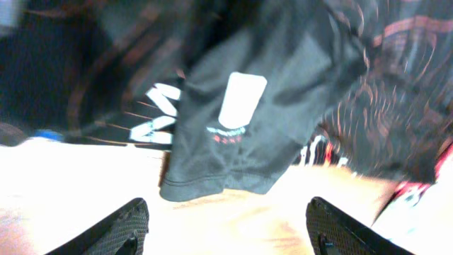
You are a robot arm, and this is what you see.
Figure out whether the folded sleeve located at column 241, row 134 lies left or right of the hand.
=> Right
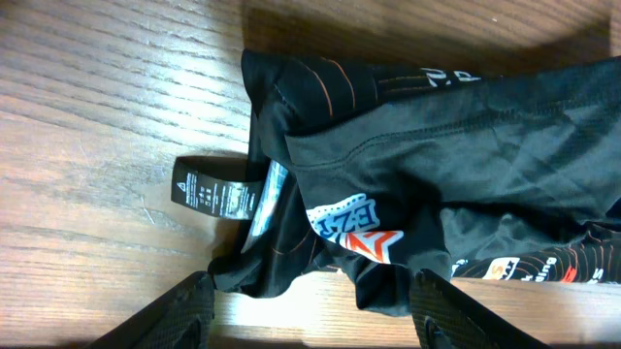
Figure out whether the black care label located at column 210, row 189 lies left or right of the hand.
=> Left
